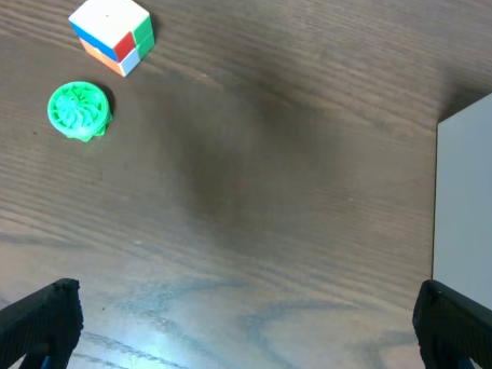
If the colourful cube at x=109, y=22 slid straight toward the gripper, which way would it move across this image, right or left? right
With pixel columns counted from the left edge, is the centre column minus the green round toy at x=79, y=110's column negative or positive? positive
